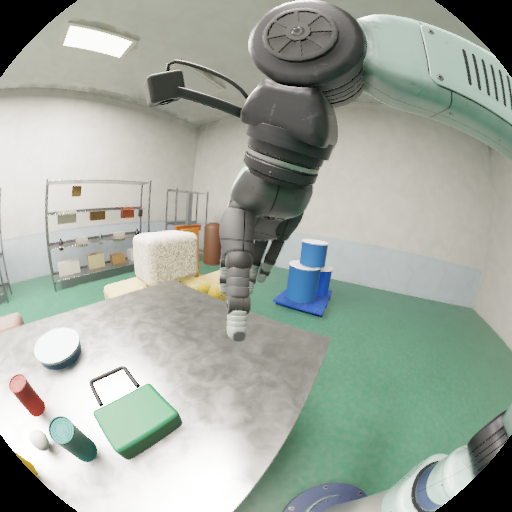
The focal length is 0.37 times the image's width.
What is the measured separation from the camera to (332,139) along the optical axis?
0.102m

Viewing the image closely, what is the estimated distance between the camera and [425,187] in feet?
8.315

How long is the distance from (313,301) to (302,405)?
2.320 m

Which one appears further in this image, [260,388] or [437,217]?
[437,217]

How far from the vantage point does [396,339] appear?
67.39 inches

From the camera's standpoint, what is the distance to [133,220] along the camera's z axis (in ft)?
13.573

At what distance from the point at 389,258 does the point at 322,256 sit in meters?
2.089

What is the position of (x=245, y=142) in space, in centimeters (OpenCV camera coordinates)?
(-28.4, -306.7, 444.2)

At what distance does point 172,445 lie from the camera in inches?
7.93

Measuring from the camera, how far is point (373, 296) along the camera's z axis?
9.901ft

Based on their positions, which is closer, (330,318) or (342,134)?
(330,318)

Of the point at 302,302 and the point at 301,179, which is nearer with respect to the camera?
the point at 301,179

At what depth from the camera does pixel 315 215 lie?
3.908 meters

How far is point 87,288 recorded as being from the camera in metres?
2.231

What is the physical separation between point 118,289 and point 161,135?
4.908 metres

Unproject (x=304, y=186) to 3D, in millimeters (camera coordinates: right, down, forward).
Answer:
(35, -51, 127)

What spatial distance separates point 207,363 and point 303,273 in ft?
6.611

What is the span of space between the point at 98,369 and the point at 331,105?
0.686 meters

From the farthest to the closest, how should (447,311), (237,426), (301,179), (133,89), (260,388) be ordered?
(133,89)
(447,311)
(260,388)
(237,426)
(301,179)

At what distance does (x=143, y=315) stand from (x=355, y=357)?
1.872 m

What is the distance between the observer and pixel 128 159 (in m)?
3.540

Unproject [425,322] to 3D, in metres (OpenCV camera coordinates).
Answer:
(2.671, 1.048, 1.973)

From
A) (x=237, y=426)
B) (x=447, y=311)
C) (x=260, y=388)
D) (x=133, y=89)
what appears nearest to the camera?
(x=237, y=426)
